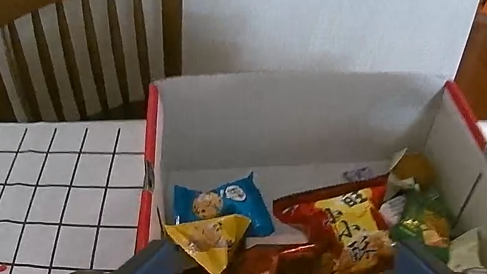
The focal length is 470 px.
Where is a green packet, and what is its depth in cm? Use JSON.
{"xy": [426, 220], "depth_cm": 37.8}
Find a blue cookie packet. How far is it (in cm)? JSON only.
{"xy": [231, 198], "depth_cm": 39.4}
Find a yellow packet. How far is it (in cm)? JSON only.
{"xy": [207, 239], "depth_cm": 35.0}
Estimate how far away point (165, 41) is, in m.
0.994
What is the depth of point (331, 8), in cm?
117.6
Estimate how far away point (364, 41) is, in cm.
126.1
